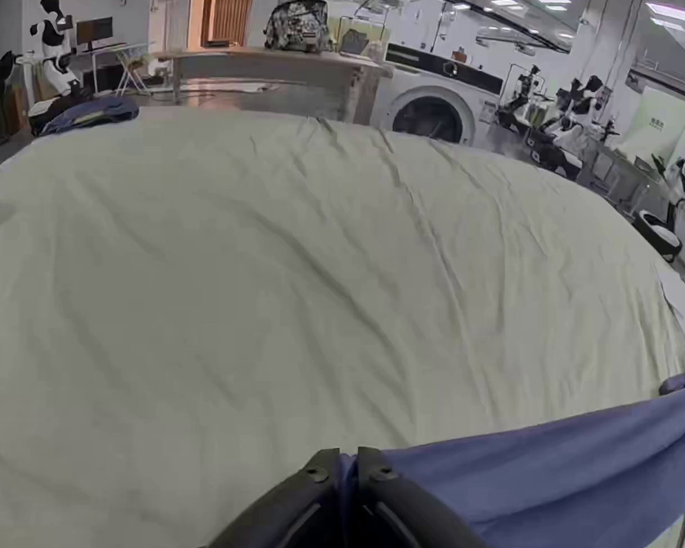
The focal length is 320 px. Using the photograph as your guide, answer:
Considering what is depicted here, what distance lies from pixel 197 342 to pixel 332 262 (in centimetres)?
17.5

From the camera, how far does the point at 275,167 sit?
538 mm

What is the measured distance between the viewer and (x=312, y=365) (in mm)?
264

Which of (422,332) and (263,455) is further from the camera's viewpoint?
(422,332)

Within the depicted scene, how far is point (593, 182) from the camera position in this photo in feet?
13.86

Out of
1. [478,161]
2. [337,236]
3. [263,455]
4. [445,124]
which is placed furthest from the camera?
[445,124]

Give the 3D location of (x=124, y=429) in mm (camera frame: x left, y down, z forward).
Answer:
(161, 110, 182)

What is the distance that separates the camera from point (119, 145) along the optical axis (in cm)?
53.6

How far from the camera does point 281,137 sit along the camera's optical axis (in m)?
0.68

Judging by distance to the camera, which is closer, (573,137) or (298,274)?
(298,274)

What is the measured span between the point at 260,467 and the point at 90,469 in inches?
5.06

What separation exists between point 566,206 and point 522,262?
1.602 ft

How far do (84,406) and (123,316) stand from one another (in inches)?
3.67

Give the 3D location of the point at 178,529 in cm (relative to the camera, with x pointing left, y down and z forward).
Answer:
(10.8, 16.1, 14.5)

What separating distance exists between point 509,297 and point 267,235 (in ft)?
1.06

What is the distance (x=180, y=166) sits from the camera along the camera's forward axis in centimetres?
48.6

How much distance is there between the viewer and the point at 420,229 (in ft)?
1.54

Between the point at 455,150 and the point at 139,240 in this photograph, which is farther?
the point at 455,150

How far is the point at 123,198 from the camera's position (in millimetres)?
390

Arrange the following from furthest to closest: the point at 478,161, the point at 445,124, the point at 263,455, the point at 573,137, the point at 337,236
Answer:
1. the point at 573,137
2. the point at 445,124
3. the point at 478,161
4. the point at 337,236
5. the point at 263,455

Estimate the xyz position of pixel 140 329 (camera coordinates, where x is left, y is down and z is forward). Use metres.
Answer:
(0.181, 0.046, 0.248)

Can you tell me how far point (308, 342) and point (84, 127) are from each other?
0.85m

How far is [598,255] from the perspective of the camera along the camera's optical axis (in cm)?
57.6
